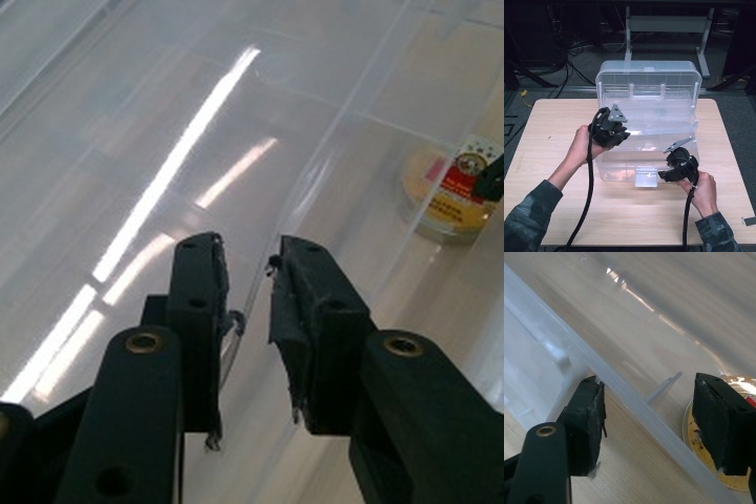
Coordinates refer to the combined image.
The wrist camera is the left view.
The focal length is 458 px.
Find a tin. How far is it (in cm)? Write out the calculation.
Position in the image: (454, 194)
Opposite edges: (441, 243), (454, 153)
Span in the image = sqrt((454 - 441)^2 + (243 - 153)^2) = 91 px
Physical span ≈ 6.1 cm
Distance from the camera = focal length * physical span / span in the image = 458 * 6.1 / 91 = 30.7 cm
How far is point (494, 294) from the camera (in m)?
0.27
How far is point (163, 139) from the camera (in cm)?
31.5
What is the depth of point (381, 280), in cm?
28.5
